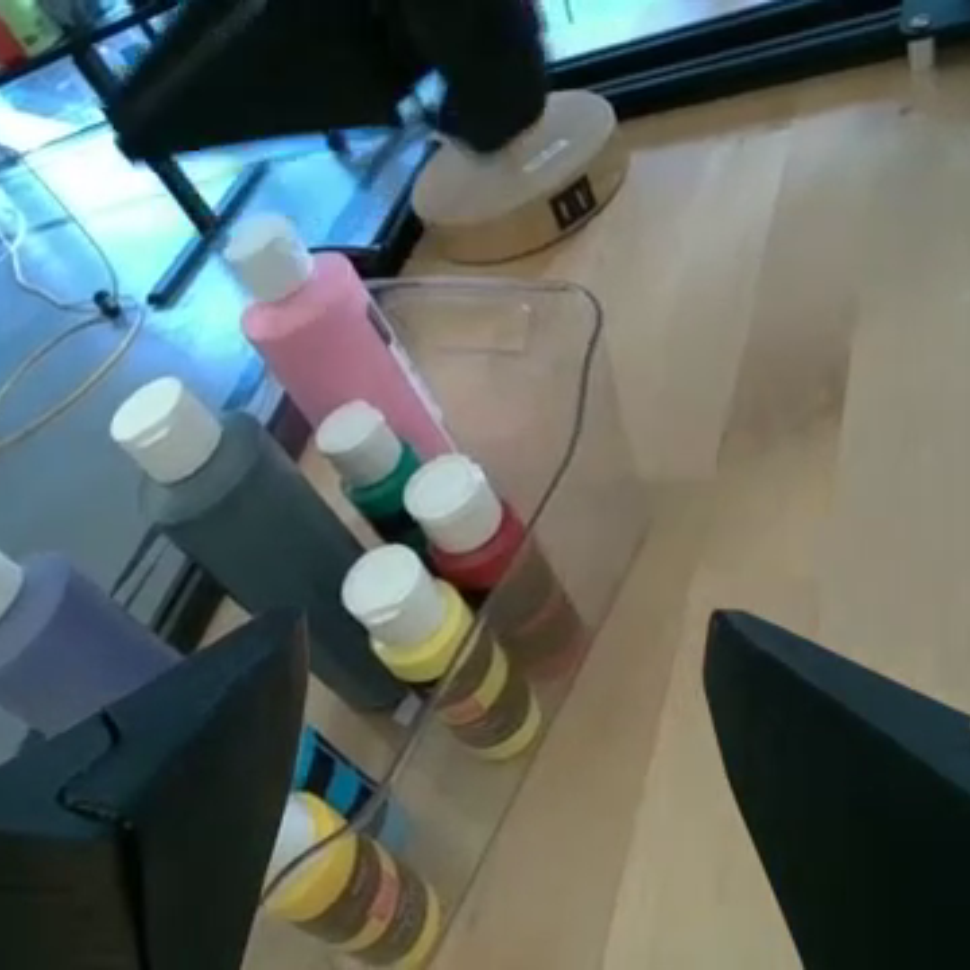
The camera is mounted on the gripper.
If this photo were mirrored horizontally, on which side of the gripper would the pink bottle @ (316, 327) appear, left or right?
right
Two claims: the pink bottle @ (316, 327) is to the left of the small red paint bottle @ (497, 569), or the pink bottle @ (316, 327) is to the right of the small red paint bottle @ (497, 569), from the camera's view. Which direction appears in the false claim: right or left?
right
